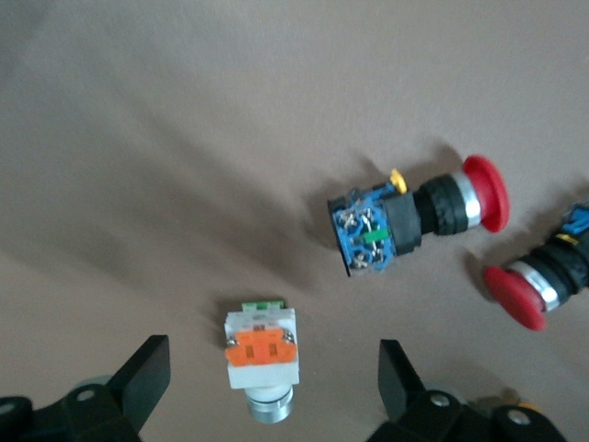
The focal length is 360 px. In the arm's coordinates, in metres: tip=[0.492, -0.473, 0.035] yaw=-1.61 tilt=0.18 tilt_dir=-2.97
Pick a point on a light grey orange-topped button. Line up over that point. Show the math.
Light grey orange-topped button: at (262, 354)
Where the gripper would land: (275, 345)
Error right in the image ≈ -0.007 m
Error up in the image ≈ -0.003 m
Image right, in the arm's axes = (cos(yaw), sin(yaw)) = (cos(-1.61), sin(-1.61)) = (-0.039, -0.999)
Image up, in the arm's axes = (-sin(yaw), cos(yaw)) = (0.999, -0.039)
Move = error right × image right + error up × image up = -0.007 × (-0.039, -0.999) + (-0.003) × (0.999, -0.039) = (-0.003, 0.007) m
Goal = tip + move = (0.492, -0.473) + (-0.003, 0.007) = (0.489, -0.466) m
Distance to move = √((-0.003)² + 0.007²) = 0.008 m
Lined up already (within 0.02 m)? 0.008 < 0.02, so yes
